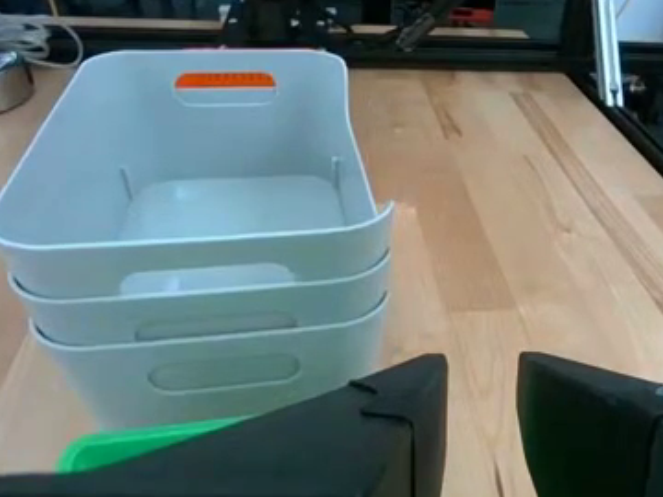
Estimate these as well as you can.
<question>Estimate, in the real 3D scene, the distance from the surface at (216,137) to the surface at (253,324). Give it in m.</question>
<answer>0.195 m</answer>
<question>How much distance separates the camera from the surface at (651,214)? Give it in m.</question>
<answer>0.456 m</answer>
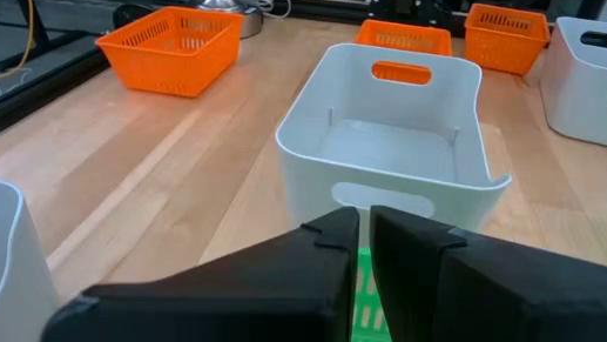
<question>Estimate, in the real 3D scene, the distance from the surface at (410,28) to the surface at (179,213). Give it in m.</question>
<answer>0.397 m</answer>
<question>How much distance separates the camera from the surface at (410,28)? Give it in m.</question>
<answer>0.510 m</answer>
